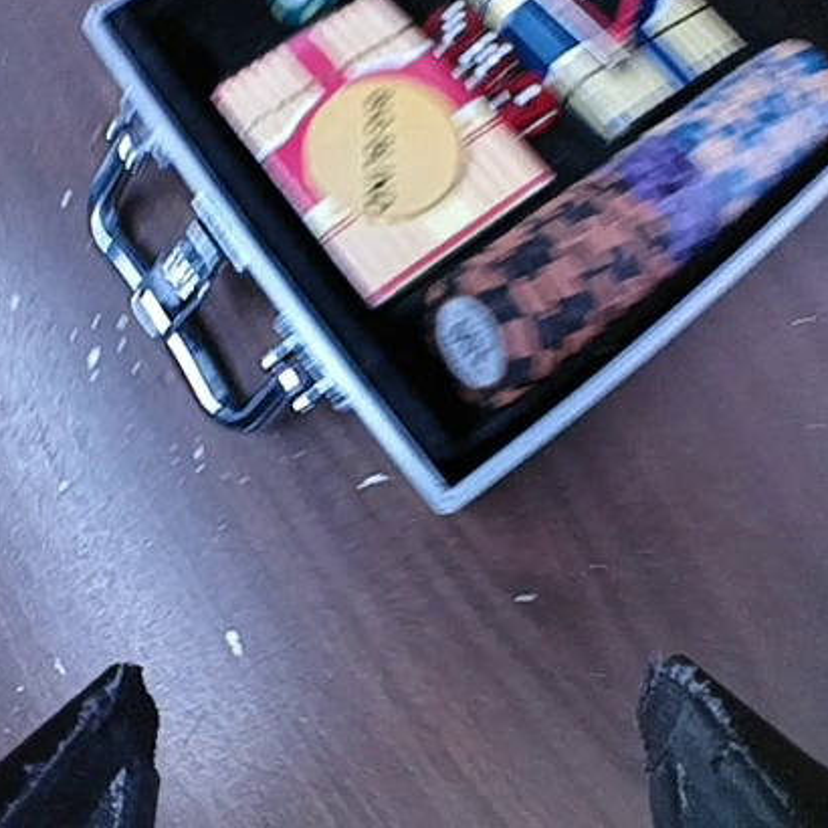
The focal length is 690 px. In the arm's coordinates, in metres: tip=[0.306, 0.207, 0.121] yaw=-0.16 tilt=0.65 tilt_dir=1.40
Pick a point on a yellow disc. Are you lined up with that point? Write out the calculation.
Yellow disc: at (382, 152)
Going straight down, the gripper lands at: (399, 602)
Gap right in the picture ≈ -0.003 m
Gap up in the picture ≈ 0.132 m
Picture right, in the arm's axes = (cos(yaw), sin(yaw)) = (cos(-0.16), sin(-0.16)) = (0.987, -0.159)
Picture up, in the arm's axes = (-sin(yaw), cos(yaw)) = (0.159, 0.987)
Move = gap right × picture right + gap up × picture up = -0.003 × (0.987, -0.159) + 0.132 × (0.159, 0.987) = (0.018, 0.131) m
Goal = tip + move = (0.306, 0.207) + (0.018, 0.131) = (0.324, 0.338) m
Distance to move = √(0.018² + 0.131²) = 0.132 m
Lined up (within 0.02 m)? 0.132 ≥ 0.02, so no
